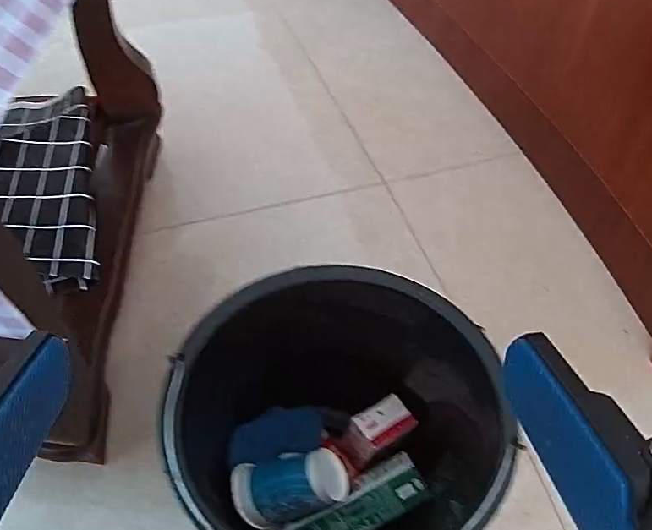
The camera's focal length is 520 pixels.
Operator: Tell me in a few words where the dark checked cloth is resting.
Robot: On the dark wooden furniture base
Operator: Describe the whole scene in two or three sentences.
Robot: A round black bin stands on a pale tiled floor, holding several items including small boxes and a blue-and-white container. Dark wooden furniture with a checked cloth on it is at the left, and a reddish-brown wooden panel runs along the right. Two blue gripper pads show at the left and right edges.
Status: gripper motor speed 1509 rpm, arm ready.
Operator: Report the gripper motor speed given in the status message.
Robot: 1509 rpm
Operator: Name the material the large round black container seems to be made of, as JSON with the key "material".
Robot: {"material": "plastic"}
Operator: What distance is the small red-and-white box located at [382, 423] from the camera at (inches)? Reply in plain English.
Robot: The depth is 18.4 inches.
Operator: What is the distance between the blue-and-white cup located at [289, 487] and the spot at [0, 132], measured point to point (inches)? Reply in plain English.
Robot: My estimate is 23.3 inches.
